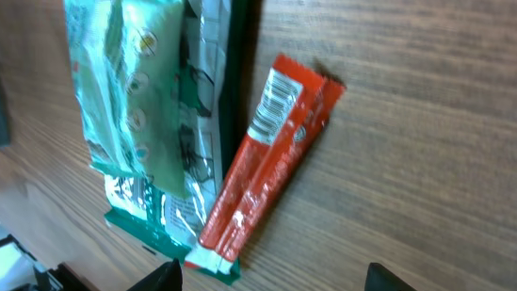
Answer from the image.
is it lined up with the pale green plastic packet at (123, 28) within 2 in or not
no
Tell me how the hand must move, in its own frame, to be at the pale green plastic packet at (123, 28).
left 2.7 in, then up 2.8 in, then forward 3.2 in
